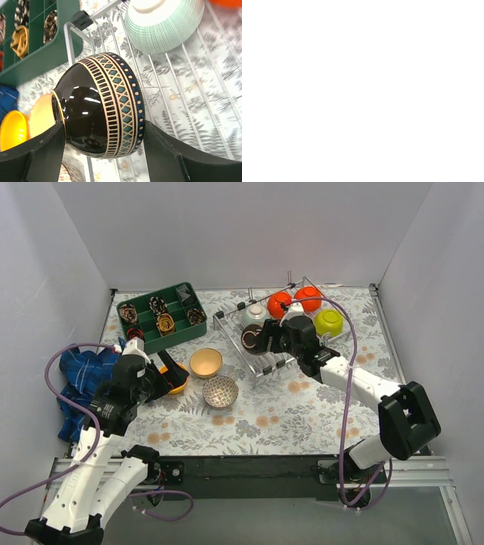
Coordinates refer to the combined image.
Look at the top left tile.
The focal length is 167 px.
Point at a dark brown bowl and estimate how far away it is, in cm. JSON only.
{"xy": [98, 106], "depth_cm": 12.8}
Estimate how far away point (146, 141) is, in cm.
13.8
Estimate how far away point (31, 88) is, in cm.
48.0
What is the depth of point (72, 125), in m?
0.133
